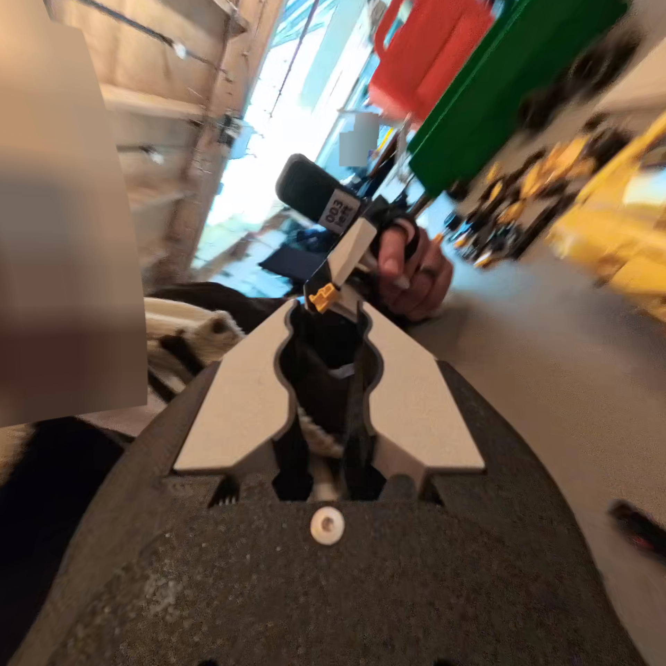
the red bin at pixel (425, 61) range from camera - 777 millimeters.
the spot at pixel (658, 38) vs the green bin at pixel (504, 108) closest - The spot at pixel (658, 38).
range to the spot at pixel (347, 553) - 46 millimeters.
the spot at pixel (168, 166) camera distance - 4510 millimeters.
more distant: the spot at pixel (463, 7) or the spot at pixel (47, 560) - The spot at pixel (463, 7).
